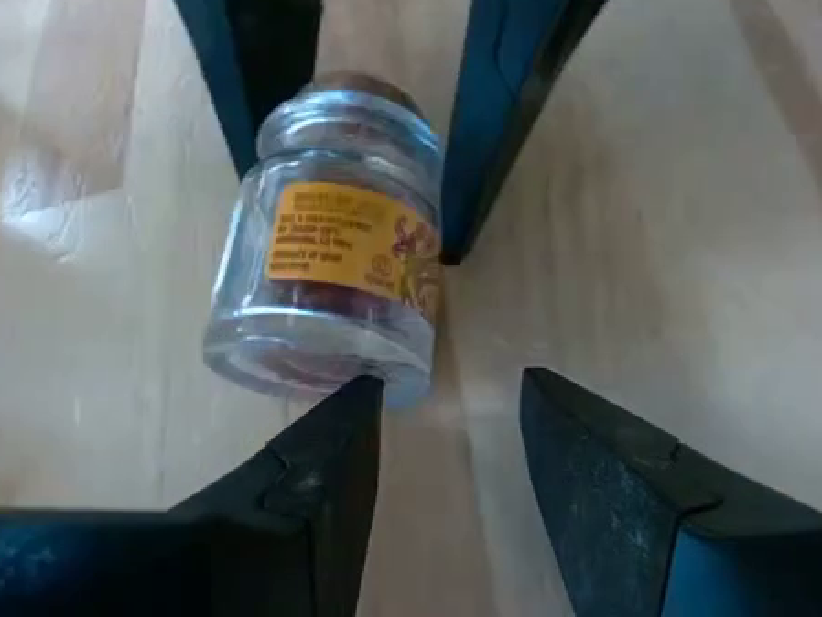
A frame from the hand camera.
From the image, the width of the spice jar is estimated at 38 mm.
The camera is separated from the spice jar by 96 mm.
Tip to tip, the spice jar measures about 62 mm.
